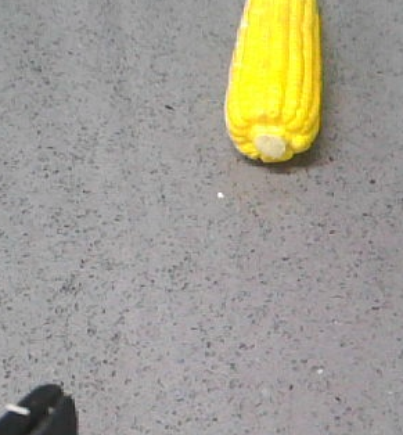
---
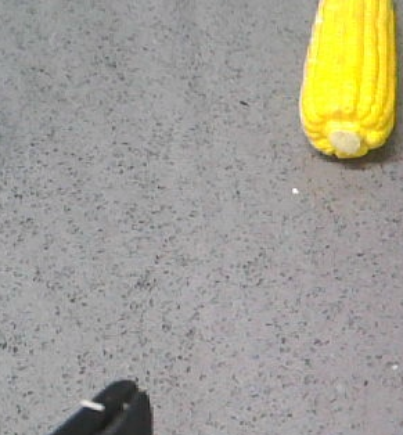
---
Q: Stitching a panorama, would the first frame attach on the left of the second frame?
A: No
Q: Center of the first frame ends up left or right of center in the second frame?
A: Right
